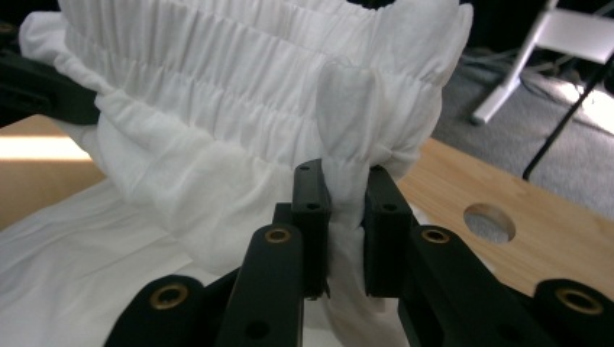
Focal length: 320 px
- In this picture, how far from the camera is the spot at (162, 107)?
- 13.7 centimetres.
- How far does the spot at (601, 182) lie from the point of view of this shot?
- 119.2 centimetres.
- Estimate depth: the spot at (526, 91).
- 163.8 centimetres.
- Say how far the spot at (416, 194) is from the spot at (526, 91).
- 171.4 centimetres.
- Any idea how far the spot at (506, 321) is from the spot at (84, 242)?
- 33.7 centimetres.
- What's the camera's distance to the spot at (571, 48)?
- 135.8 centimetres.
